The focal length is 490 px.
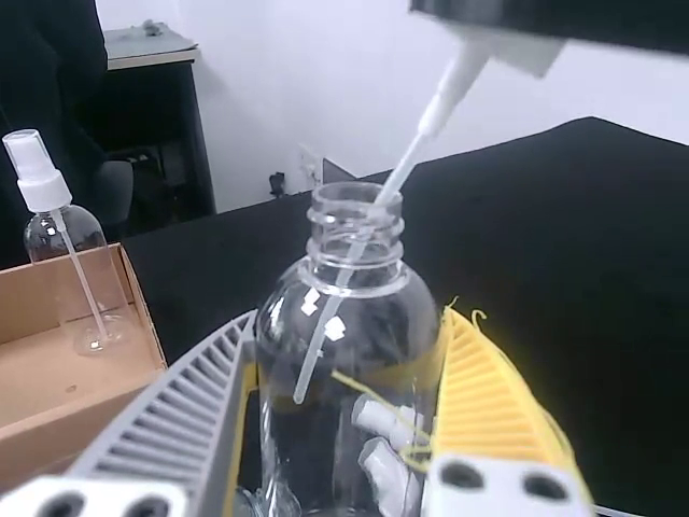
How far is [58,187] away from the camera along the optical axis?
0.27 meters

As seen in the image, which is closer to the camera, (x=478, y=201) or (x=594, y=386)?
(x=594, y=386)

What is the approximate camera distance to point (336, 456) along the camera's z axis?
11.0 cm

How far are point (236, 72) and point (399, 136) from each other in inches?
29.30

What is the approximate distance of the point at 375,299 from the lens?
0.10m

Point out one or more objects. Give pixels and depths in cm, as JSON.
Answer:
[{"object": "upright bottle", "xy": [345, 312], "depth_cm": 10.1}]

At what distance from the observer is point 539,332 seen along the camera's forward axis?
0.34m

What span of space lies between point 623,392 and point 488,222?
8.94 inches

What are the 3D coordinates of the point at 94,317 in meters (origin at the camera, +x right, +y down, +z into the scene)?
(-0.153, 0.043, 0.317)

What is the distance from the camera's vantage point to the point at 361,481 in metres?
0.11

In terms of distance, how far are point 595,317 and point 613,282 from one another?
5.5 cm

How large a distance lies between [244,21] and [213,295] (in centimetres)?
146.5

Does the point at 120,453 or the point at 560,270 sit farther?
the point at 560,270

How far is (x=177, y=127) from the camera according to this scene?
5.166ft

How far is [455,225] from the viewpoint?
0.48 metres

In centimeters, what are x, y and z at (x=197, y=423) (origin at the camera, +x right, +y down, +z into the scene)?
(-2.4, 3.2, 9.0)

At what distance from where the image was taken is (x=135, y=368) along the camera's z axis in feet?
1.04

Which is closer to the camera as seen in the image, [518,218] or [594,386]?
[594,386]
